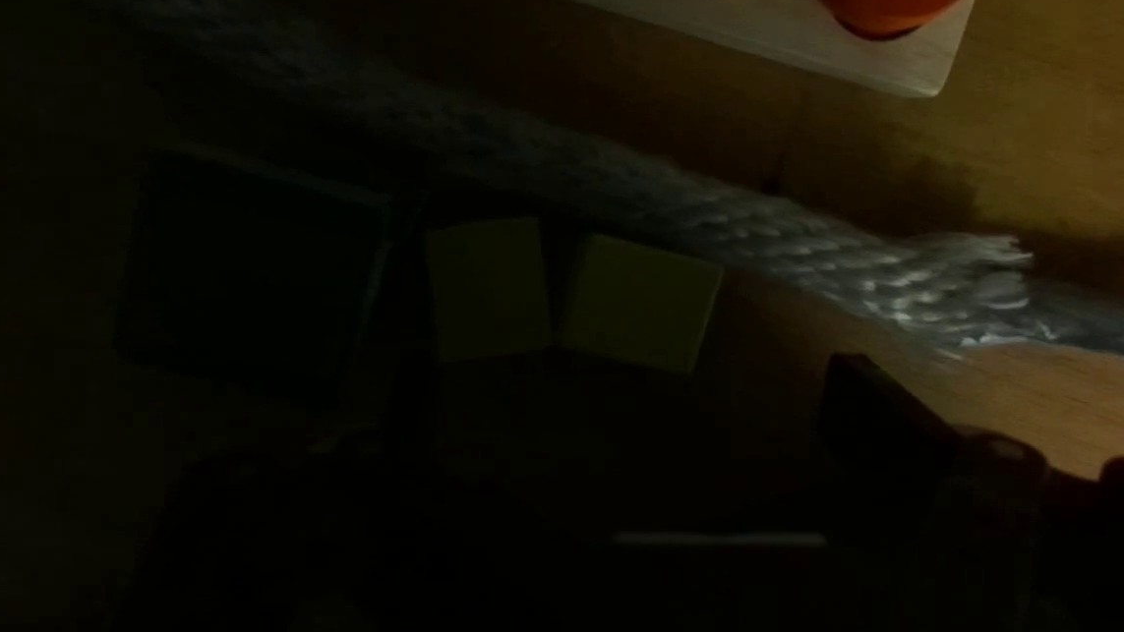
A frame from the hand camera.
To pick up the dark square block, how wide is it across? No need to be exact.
4 centimetres or so.
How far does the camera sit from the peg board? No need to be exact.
16 centimetres.
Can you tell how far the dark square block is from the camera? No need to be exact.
12 centimetres or so.
